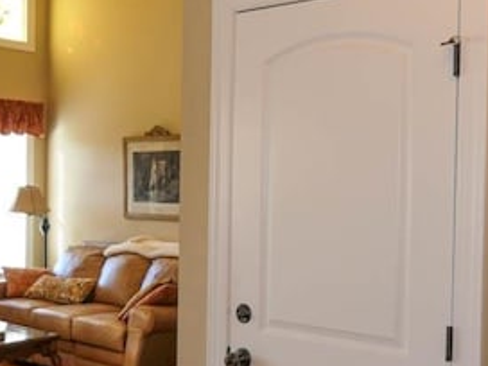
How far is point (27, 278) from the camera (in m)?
6.574
